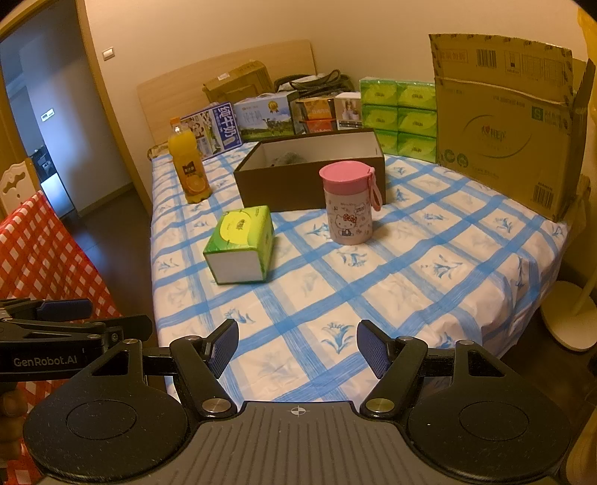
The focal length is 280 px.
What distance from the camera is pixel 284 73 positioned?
1794mm

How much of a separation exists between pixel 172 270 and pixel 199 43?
1.808 meters

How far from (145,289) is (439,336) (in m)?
1.461

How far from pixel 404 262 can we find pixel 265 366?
0.289 metres

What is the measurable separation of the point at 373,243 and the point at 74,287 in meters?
0.883

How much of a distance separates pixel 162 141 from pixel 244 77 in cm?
72.0

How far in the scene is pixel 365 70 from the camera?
145.0 cm

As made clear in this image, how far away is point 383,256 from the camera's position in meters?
0.485

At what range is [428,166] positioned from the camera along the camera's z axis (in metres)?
0.718

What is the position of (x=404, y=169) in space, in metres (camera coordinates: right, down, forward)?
(0.306, -0.252, 0.737)

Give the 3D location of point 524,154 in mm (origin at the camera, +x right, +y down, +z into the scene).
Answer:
(515, -233, 444)

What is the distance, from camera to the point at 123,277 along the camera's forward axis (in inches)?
59.00

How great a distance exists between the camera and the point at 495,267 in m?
0.397

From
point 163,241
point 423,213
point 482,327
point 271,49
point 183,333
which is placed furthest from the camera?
point 271,49

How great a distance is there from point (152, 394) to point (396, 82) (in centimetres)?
90.7

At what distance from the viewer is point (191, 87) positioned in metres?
1.551

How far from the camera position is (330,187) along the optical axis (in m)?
0.468

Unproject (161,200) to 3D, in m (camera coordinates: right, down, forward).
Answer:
(-0.491, -0.205, 0.902)

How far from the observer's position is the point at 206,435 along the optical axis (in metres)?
0.050

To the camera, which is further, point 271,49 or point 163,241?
point 271,49

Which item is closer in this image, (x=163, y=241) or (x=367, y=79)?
(x=163, y=241)

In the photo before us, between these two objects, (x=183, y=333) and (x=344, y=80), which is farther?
(x=344, y=80)

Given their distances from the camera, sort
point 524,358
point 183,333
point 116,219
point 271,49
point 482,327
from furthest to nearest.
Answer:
point 116,219 → point 271,49 → point 524,358 → point 183,333 → point 482,327
